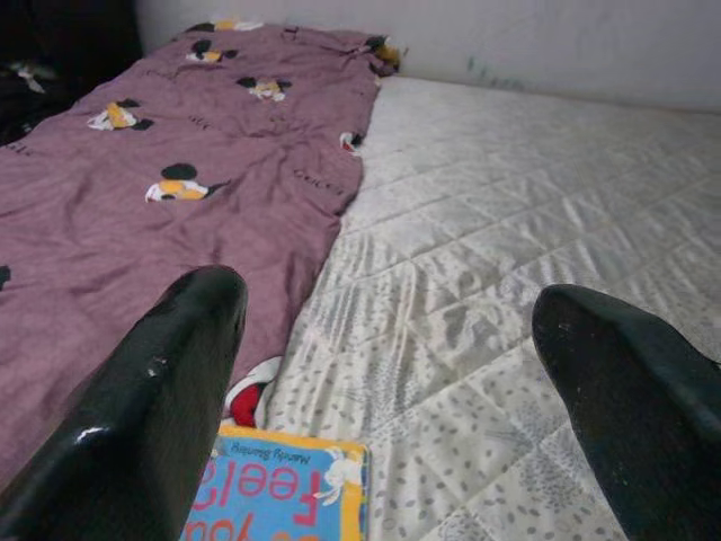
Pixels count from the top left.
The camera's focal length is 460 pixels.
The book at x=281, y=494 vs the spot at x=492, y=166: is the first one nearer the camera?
yes
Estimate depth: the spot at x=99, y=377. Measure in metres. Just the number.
0.06
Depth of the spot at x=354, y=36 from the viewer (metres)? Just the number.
1.25
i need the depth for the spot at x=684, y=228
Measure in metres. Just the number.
0.77
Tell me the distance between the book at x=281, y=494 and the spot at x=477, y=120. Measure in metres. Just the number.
0.95
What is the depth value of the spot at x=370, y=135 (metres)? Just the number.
0.96
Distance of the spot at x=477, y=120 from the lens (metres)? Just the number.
1.08
